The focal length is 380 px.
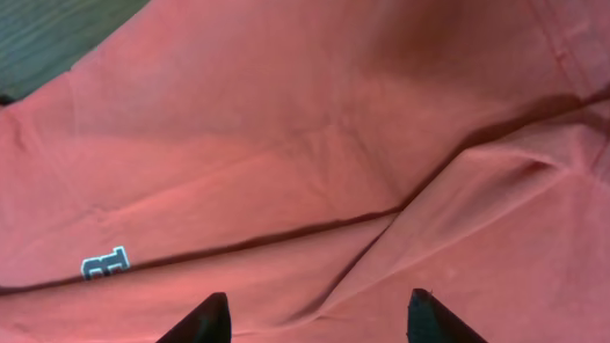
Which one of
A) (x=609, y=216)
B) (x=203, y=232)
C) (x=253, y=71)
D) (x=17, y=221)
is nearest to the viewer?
(x=609, y=216)

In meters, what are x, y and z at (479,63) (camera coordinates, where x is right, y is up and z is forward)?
(0.091, 0.057, 0.195)

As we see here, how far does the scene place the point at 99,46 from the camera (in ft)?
0.898

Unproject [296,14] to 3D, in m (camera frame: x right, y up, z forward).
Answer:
(-0.005, 0.093, 0.225)

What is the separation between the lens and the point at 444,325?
7.5 centimetres

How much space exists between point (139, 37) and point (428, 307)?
259 mm

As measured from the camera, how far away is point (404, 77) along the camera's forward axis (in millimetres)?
208

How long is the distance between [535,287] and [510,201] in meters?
0.049

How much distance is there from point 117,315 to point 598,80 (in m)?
0.346

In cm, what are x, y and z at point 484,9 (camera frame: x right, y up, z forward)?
(9.2, 8.3, 19.2)

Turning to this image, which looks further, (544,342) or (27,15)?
(27,15)

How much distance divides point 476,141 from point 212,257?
18.2 centimetres

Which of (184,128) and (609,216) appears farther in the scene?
(184,128)

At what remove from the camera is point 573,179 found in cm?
18.4

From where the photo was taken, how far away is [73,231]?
0.978 ft

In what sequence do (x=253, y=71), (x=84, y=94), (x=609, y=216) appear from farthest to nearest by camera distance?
1. (x=84, y=94)
2. (x=253, y=71)
3. (x=609, y=216)

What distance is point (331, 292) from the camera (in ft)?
0.760

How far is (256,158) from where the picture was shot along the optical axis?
24.1 centimetres

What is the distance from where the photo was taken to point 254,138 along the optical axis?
9.47 inches

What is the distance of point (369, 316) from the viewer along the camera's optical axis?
0.225m

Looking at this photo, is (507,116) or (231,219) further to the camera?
(231,219)

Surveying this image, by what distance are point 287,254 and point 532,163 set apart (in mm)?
150

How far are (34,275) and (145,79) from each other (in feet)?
0.652
